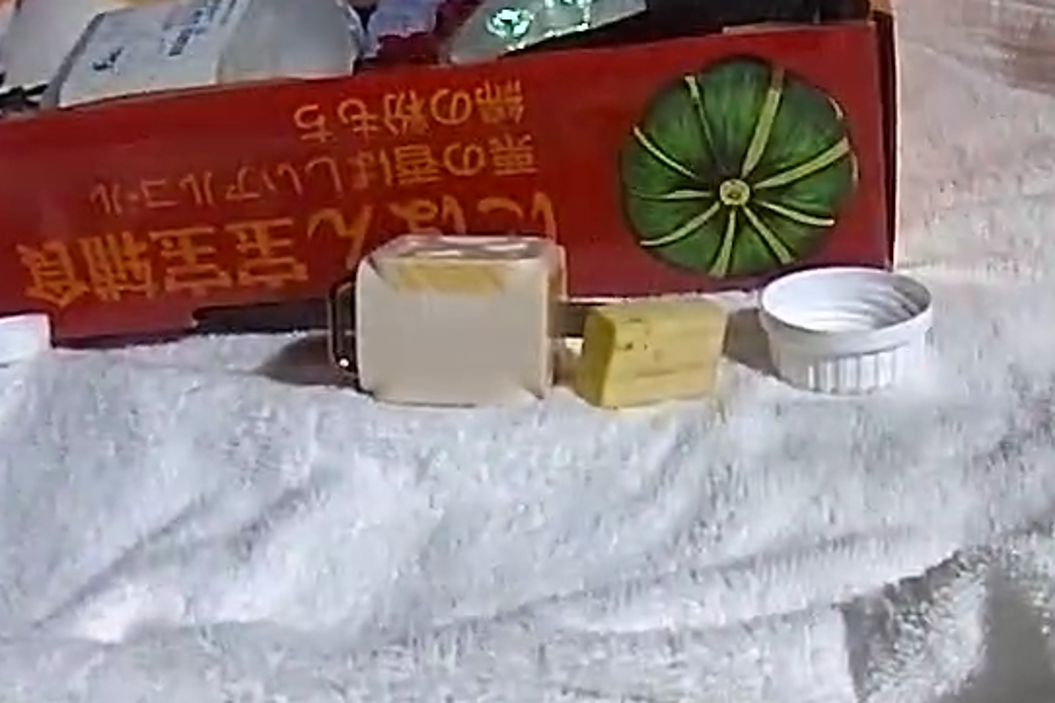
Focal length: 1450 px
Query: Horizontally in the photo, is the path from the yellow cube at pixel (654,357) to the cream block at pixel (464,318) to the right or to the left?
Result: left
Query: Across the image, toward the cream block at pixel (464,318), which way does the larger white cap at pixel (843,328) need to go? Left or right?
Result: left
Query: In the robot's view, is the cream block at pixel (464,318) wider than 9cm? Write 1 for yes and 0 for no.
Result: 0
